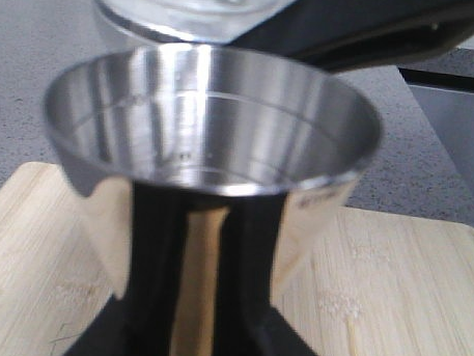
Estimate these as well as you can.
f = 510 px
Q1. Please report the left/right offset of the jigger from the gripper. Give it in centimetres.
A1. 0.4 centimeters to the right

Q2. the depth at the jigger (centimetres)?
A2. Around 9.6 centimeters

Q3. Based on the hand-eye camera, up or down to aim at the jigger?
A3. Up

